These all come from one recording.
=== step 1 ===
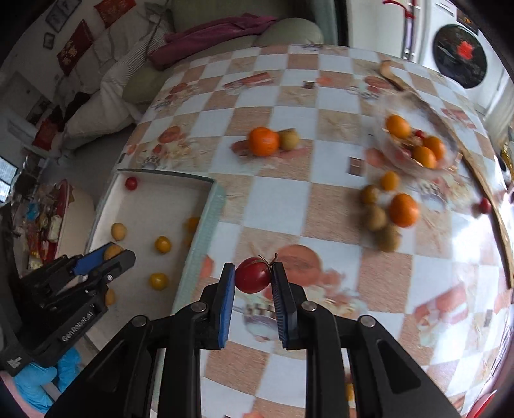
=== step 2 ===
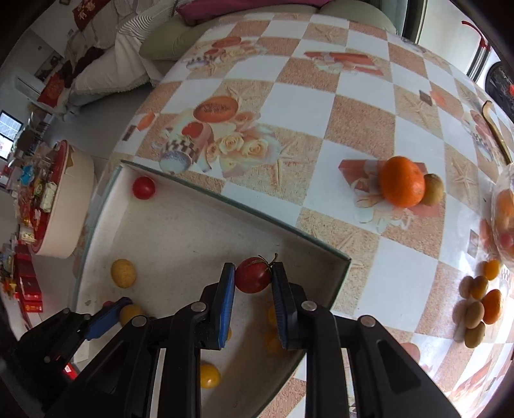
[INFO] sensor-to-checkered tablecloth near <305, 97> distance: 163 millimetres
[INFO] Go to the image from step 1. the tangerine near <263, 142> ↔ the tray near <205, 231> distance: 119 millimetres
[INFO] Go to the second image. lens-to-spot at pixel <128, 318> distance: 128 millimetres
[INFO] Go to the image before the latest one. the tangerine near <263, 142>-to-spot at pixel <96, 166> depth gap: 1144 millimetres
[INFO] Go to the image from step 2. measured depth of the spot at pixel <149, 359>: 53 millimetres
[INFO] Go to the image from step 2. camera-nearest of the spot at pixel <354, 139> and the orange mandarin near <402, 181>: The orange mandarin near <402, 181>
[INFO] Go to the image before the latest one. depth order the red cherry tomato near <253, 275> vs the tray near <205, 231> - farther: The tray
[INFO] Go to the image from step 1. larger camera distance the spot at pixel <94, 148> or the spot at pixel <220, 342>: The spot at pixel <94, 148>
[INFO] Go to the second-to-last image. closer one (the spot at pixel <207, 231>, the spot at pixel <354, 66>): The spot at pixel <207, 231>
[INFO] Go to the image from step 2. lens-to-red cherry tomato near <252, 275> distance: 116 millimetres
